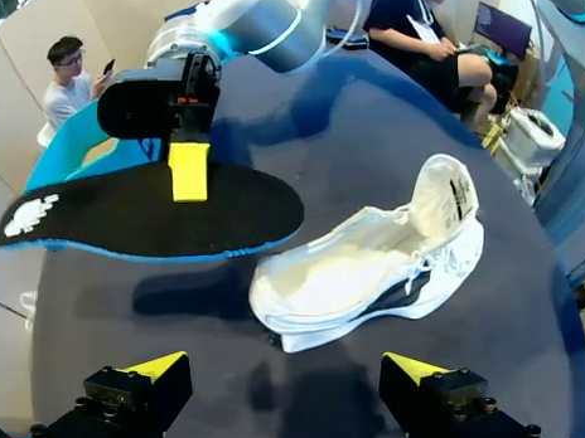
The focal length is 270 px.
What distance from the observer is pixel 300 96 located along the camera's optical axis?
57.9cm

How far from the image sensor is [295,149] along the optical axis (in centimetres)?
46.3

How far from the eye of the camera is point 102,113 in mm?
182

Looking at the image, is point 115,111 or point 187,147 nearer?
point 187,147

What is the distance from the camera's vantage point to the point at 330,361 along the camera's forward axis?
25.7 cm

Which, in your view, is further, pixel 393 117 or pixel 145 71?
pixel 393 117

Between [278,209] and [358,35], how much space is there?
0.915 meters

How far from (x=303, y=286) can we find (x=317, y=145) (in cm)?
29.1

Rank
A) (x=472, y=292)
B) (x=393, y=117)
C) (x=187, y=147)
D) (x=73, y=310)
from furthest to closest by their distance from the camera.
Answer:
(x=393, y=117)
(x=73, y=310)
(x=472, y=292)
(x=187, y=147)

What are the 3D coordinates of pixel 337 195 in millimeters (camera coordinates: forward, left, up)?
(390, -66, 35)

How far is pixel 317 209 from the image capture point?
38.0cm

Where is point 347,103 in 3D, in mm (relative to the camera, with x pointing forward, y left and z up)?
(542, -120, 257)

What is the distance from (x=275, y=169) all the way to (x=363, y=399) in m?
0.358

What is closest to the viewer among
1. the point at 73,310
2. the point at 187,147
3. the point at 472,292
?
the point at 187,147

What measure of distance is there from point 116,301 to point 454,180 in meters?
0.446

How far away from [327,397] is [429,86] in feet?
4.131

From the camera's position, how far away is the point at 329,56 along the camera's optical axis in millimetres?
736

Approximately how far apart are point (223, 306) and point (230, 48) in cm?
32.7

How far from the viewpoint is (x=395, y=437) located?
0.196 meters

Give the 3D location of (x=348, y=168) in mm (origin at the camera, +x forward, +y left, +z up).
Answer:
(422, -90, 84)

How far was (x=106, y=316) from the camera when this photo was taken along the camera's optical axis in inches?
12.27

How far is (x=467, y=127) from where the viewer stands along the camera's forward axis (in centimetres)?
47.3

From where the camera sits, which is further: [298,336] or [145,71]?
[298,336]
